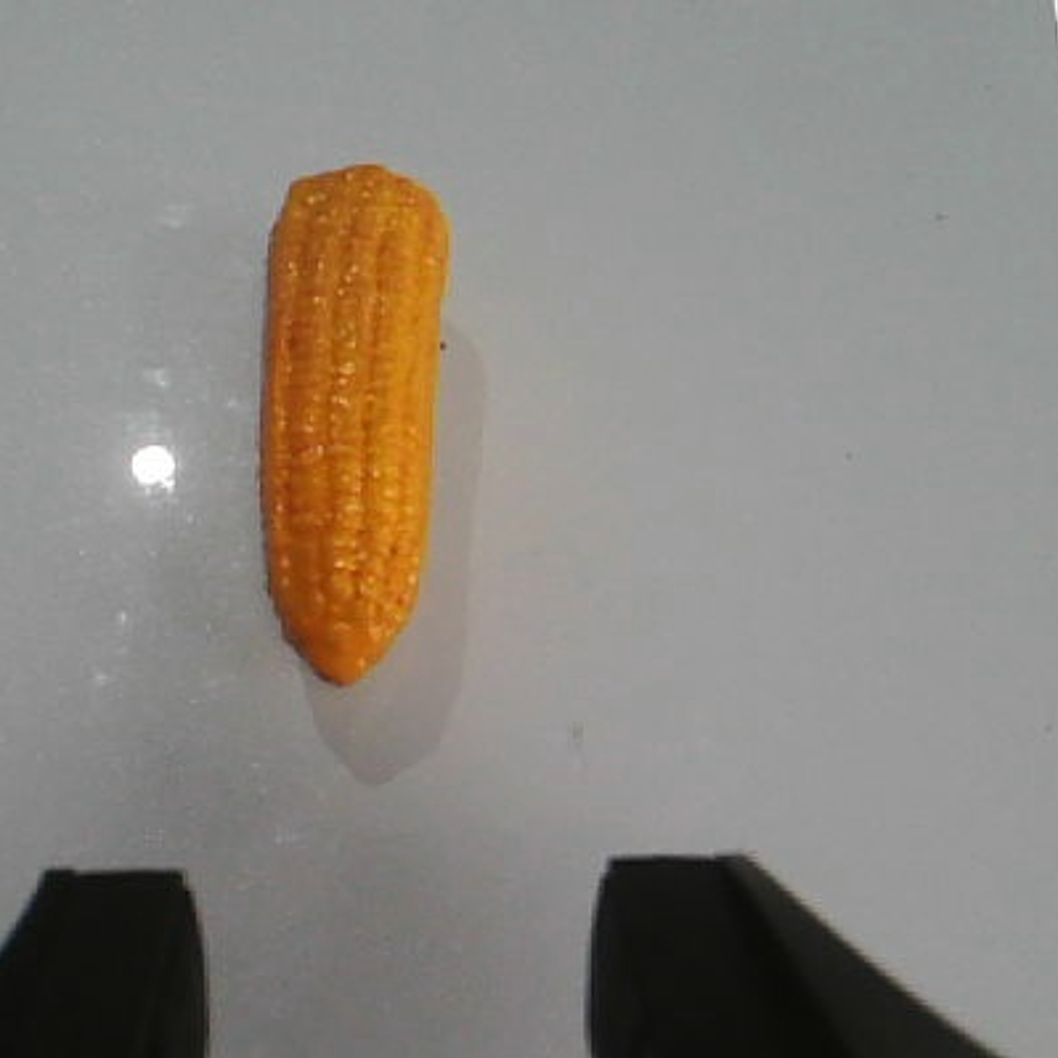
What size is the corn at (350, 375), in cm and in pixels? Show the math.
Actual size: about 13.2 cm
Edge pixels: (330, 679), (365, 166)
Size in pixels = sqrt((365 - 330)^2 + (679 - 166)^2) = 514 px
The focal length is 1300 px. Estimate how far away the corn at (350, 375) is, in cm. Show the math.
Depth = focal length * actual size / size in pixels = 1300 * 13.2 / 514 = 33.4 cm
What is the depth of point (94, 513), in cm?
34.0
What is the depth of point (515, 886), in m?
0.30
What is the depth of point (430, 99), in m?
0.40
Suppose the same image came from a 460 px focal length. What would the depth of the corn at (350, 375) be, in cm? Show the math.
Depth = focal length * actual size / size in pixels = 460 * 13.2 / 514 = 11.8 cm
